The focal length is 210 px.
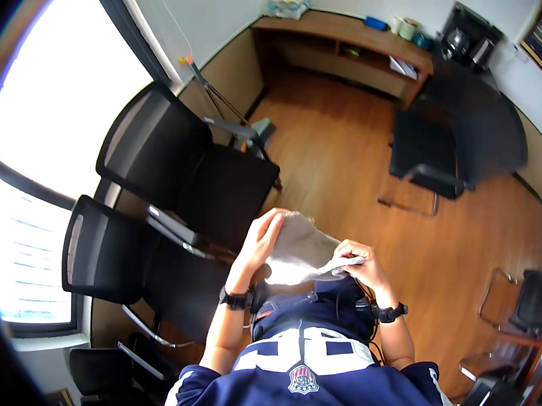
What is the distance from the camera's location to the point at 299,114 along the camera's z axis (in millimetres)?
1602

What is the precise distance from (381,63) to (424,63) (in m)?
0.294

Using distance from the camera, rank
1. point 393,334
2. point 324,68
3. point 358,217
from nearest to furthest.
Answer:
point 393,334 < point 358,217 < point 324,68

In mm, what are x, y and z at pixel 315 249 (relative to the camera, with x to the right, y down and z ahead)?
(88, 93, 400)

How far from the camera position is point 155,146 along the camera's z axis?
2.983 feet

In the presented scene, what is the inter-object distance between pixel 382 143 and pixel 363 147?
0.162 metres

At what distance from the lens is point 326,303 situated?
1.423 ft

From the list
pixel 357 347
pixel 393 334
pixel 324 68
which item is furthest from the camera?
pixel 324 68

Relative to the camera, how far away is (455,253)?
1.050 meters

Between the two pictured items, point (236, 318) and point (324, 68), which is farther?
point (324, 68)

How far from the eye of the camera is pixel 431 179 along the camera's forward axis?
2.545 ft

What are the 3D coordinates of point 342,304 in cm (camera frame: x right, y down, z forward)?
(16.4, 24.4, 43.3)

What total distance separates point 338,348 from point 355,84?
1956mm

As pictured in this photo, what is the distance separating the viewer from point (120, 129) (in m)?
0.742

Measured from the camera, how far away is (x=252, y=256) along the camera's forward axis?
1.123ft

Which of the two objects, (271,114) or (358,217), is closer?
(358,217)

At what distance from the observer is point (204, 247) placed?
2.915ft

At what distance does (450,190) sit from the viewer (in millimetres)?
838

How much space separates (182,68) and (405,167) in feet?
4.171

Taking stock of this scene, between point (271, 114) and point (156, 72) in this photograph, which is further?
point (271, 114)

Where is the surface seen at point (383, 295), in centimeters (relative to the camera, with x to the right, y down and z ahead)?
(20.4, 17.3, 31.8)

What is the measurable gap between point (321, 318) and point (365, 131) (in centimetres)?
148.0

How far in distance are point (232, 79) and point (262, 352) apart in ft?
4.771
